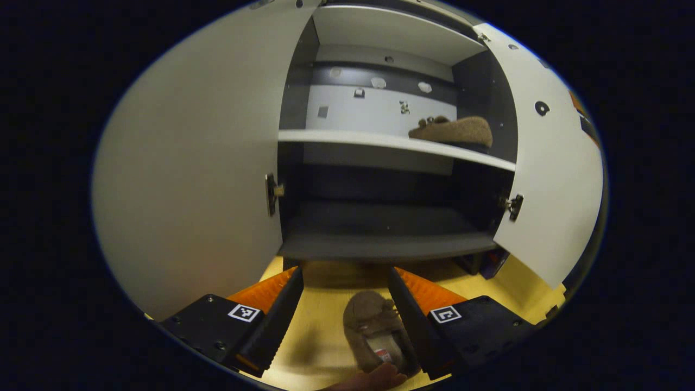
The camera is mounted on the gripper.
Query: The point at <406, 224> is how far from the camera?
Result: 371 mm
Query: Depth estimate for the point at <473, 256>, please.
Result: 310 mm
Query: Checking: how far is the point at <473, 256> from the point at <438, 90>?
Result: 559 mm
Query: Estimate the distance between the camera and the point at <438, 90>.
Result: 398 mm
